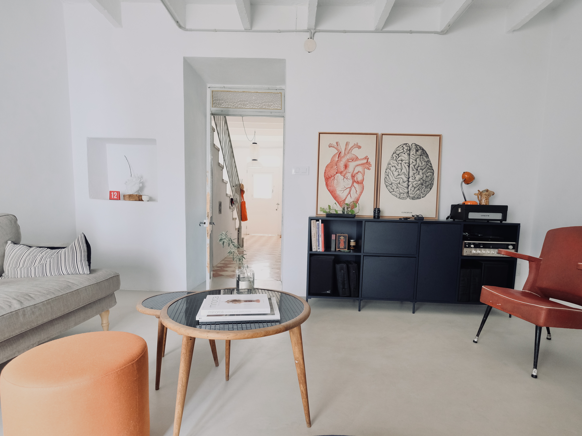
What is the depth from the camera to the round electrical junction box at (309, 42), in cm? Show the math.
Opposite edges: (313, 31), (305, 49)
Physical size across the line of sight ~ 18.2 cm
Size in the image = sqrt((313 - 305)**2 + (49 - 31)**2) = 20 px
Focal length ~ 300 px
Depth = focal length * physical size / size in the image = 300 * 18.2 / 20 = 273.0 cm
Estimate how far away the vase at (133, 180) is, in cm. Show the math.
Opposite edges: (126, 158), (126, 193)
Physical size across the line of sight ~ 36.2 cm
Size in the image = 193 - 158 = 35 px
Depth = focal length * physical size / size in the image = 300 * 36.2 / 35 = 310.3 cm
